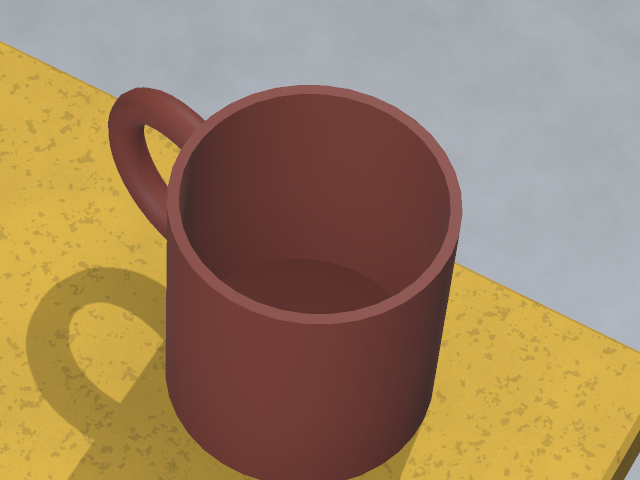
Is the surface at 207,111 out past 100 cm from the camera? (Y/N)
Y.

Which one is farther, camera-wise: the mug at 299,243 or the surface at 615,286?
The surface at 615,286 is deeper.

depth of the surface at 465,155
Use cm.
179 cm from the camera.

In this photo, does the surface at 106,283 lie less than 100 cm from the point the shot was taken from? (Y/N)
Y.

